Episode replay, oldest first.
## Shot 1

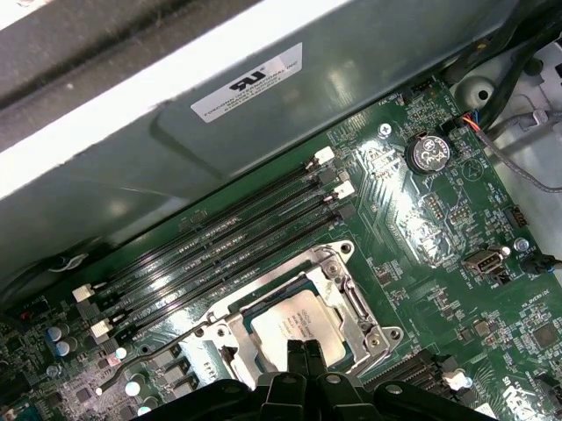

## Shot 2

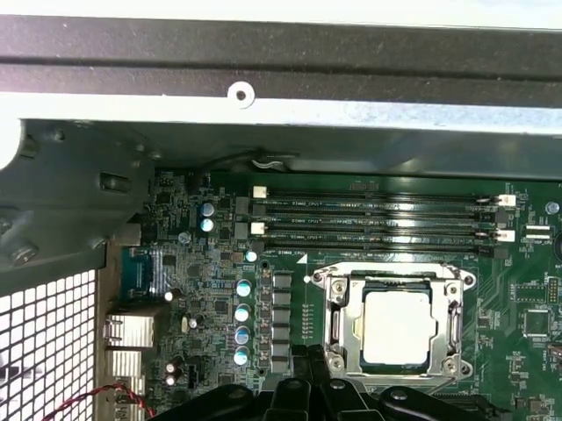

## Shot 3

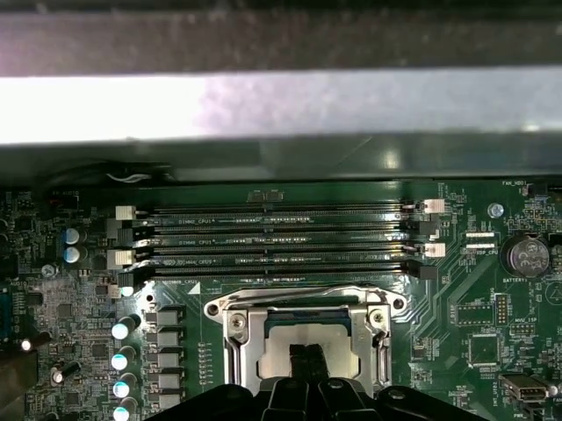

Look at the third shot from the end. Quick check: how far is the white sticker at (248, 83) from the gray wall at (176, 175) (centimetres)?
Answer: 5.8
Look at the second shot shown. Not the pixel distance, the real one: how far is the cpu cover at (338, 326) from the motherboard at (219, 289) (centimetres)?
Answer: 7.4
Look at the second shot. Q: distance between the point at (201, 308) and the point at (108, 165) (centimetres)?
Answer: 11.6
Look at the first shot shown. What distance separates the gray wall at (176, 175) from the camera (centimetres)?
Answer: 13.1
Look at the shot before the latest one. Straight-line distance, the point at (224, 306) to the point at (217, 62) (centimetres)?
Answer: 17.2
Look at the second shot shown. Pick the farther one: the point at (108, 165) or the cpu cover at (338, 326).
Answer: cpu cover at (338, 326)
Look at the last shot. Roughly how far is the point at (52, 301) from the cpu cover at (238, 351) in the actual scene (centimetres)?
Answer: 9.8
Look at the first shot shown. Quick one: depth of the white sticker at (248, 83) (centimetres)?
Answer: 8.5
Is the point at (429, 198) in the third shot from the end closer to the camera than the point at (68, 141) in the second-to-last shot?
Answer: Nope.
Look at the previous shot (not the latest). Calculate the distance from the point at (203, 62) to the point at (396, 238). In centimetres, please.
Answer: 17.6
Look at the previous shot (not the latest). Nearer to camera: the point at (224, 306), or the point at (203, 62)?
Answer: point at (203, 62)
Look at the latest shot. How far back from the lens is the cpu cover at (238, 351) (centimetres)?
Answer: 17.1
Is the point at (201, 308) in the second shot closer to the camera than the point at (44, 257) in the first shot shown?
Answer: Nope.
